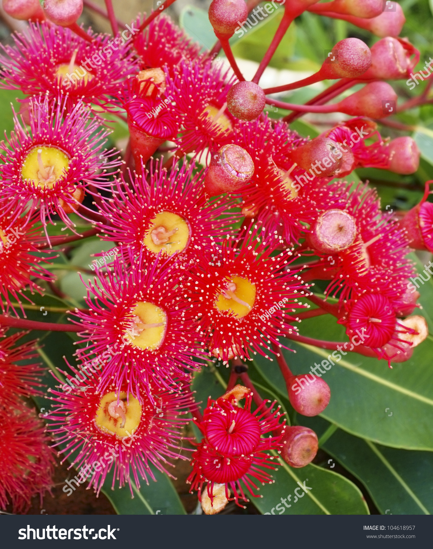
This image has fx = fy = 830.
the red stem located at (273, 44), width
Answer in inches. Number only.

0.1

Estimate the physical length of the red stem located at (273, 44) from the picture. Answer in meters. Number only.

0.022

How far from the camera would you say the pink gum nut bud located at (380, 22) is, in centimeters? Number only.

25.7

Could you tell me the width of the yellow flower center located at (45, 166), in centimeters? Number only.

1.4

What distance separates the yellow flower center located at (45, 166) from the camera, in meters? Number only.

0.231

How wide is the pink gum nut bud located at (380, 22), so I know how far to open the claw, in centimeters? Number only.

1.1

